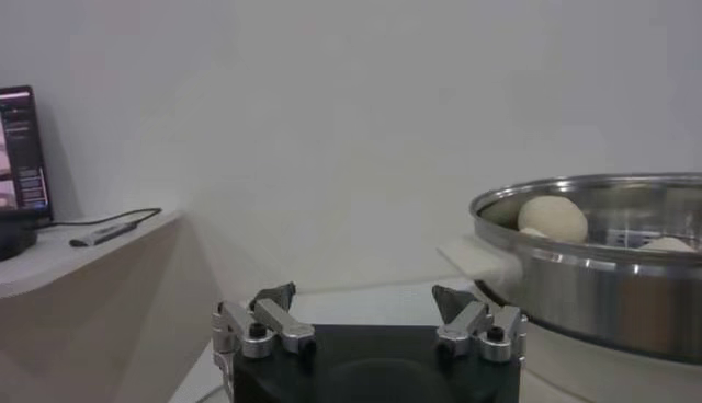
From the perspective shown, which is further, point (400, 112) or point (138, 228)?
point (400, 112)

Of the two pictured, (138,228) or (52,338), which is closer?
(138,228)

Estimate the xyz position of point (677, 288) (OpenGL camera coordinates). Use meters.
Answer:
(0.188, -0.050, -0.207)

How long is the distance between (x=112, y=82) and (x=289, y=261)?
464 millimetres

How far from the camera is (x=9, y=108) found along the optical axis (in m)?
0.642

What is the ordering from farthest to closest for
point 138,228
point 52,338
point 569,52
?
point 52,338 > point 569,52 > point 138,228

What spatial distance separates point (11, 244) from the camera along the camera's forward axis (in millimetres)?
461

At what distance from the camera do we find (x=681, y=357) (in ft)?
0.697

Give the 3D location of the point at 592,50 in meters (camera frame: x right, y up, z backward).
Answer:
(0.420, 0.266, -0.625)

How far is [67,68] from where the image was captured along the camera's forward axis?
651 millimetres

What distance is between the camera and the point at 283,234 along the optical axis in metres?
0.705

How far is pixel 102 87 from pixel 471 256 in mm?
710

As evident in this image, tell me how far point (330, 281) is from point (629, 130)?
61.8cm

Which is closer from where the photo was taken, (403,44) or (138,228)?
(138,228)

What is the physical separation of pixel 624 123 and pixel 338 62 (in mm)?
524

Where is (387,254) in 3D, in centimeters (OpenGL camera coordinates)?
(6.8, -10.1, -70.7)

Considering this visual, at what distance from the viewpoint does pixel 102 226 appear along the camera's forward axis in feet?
1.912

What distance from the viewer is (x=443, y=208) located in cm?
68.7

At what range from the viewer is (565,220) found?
409mm

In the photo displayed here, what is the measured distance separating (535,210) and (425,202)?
27.2cm

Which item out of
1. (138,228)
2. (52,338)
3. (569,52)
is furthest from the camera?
(52,338)

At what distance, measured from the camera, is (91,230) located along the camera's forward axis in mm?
560

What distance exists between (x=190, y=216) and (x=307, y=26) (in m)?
0.417
